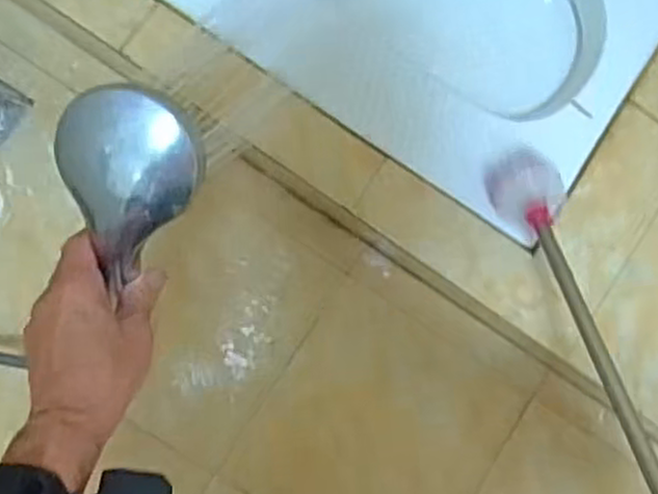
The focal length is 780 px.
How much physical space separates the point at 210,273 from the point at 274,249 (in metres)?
0.086

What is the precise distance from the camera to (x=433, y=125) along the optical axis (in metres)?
0.877

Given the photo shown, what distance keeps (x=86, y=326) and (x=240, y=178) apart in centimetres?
54.8

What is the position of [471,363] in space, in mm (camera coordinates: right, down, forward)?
(192, 155, 1030)

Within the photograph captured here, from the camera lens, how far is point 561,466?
104.1 cm

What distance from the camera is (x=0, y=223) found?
3.318 feet

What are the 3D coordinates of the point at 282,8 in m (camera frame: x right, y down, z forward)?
(-0.051, -0.267, 0.869)

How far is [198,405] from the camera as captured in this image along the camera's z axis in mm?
1005

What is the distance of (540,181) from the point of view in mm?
809

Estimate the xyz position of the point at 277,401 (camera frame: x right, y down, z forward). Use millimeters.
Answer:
(-64, 198, 1010)

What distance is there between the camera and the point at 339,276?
3.290ft

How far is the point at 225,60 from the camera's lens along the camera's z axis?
83.8cm

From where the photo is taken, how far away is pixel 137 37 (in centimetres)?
85.8

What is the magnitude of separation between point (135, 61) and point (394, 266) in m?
0.404

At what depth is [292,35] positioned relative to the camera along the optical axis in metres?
0.876
